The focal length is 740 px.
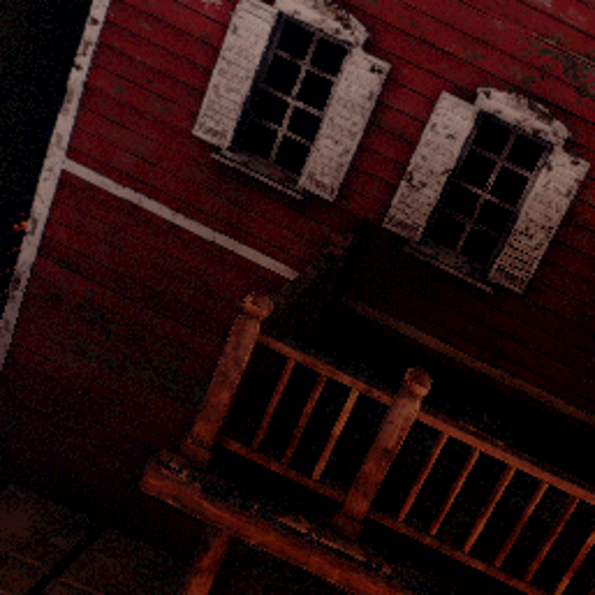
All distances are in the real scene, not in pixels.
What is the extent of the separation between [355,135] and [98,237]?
2.90m

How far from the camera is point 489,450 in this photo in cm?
404

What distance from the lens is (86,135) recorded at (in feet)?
25.5

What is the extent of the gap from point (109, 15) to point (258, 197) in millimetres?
2128

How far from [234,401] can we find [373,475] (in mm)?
939

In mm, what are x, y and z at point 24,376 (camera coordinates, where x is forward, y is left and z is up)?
(8800, 2856, -857)

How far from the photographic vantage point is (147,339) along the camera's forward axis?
26.9 feet

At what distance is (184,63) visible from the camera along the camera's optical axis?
726 centimetres

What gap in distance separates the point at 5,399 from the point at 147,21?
4436 millimetres

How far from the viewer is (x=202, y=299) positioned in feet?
25.9

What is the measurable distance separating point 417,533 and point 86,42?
5581 millimetres

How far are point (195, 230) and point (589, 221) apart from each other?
12.6 ft

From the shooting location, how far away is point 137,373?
836 centimetres

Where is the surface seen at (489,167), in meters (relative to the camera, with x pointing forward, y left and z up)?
(10.41, -2.84, 1.89)

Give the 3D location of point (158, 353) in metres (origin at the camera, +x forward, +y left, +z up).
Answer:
(8.20, 1.36, -0.58)

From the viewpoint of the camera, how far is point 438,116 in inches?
259

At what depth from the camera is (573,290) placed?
6.67 metres

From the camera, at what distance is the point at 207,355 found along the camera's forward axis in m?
8.04
